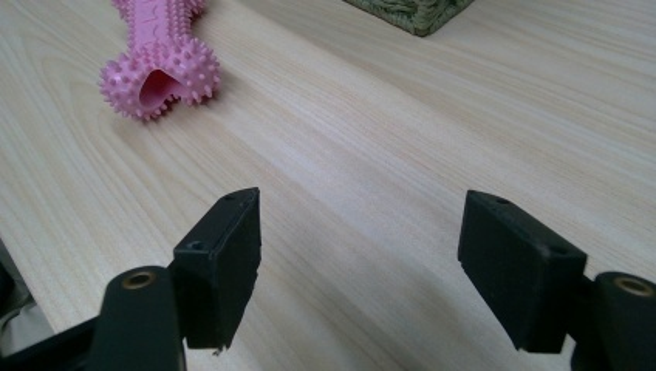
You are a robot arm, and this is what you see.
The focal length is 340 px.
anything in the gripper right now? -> No, the jaws are open with nothing between them.
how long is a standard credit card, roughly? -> A standard credit card is about 8.6 cm long.
The point at 522,112 from the pink toy at 158,62, distance? (in centimetres) -> About 17.6 centimetres, straight-line.
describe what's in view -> A black two-finger gripper is open over a light wood-grain surface, with a pink spiky bone-shaped toy at the upper left and the corner of a green textured object at the top edge.
Estimate depth: the pink toy at 158,62. (in centimetres) -> Its depth is about 16.2 centimetres.
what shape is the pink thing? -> Like a bone, with spikes
Which is the far one, the point at 522,112 or the point at 341,243? -> Looks like the point at 522,112.
